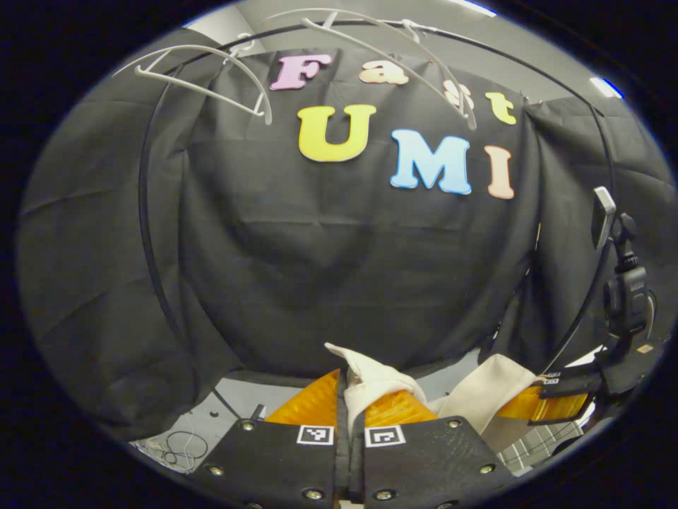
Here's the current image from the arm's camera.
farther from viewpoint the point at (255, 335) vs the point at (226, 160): the point at (255, 335)
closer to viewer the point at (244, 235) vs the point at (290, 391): the point at (244, 235)
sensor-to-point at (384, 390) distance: 10 centimetres
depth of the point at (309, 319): 85 centimetres
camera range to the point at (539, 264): 71 centimetres
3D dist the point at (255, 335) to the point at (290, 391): 48 centimetres
